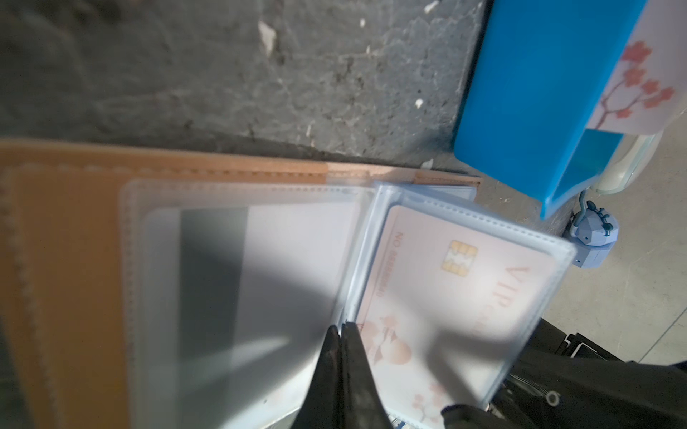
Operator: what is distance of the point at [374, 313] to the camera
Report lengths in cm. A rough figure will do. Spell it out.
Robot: Nine centimetres.
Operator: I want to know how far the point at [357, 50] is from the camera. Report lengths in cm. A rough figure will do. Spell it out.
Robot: Six centimetres.
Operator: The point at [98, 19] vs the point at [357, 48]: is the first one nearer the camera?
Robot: Yes.
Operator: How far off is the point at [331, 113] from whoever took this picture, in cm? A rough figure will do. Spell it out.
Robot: Seven centimetres.
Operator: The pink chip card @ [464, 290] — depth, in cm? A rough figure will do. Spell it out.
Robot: Eight centimetres.
